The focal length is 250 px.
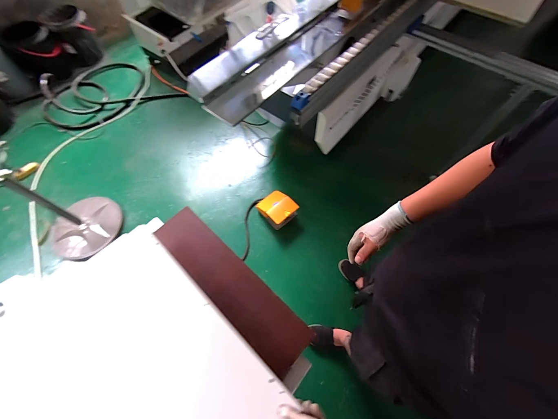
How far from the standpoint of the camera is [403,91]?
5.885 ft

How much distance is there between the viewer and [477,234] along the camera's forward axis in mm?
276

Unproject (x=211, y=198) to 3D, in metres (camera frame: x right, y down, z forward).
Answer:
(-0.457, -0.073, 1.665)

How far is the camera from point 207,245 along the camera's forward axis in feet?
2.677

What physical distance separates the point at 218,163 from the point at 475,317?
69.98 inches

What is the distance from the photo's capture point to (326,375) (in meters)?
1.202

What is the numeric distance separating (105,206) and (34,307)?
66.4cm

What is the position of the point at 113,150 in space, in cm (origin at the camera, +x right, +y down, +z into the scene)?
(-132.5, -47.1, 197.8)

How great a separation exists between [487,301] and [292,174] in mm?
1583

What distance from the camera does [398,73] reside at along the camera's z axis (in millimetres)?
1676

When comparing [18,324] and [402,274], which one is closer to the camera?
[402,274]

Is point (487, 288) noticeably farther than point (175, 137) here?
No

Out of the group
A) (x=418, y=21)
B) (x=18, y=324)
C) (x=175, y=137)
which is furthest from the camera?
(x=175, y=137)

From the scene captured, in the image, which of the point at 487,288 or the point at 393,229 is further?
the point at 393,229

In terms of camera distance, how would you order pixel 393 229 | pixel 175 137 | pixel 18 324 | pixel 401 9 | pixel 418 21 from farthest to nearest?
1. pixel 175 137
2. pixel 18 324
3. pixel 418 21
4. pixel 401 9
5. pixel 393 229

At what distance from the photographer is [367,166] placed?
6.285 ft

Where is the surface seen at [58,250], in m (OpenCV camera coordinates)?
(-1.332, 0.247, 1.492)

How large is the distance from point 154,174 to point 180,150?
271 millimetres

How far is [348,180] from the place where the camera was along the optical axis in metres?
1.869

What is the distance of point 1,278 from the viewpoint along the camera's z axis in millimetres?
1510

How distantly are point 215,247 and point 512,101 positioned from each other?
147.4cm

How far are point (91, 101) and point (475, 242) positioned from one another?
111.66 inches

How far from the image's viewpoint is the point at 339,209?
172.0cm
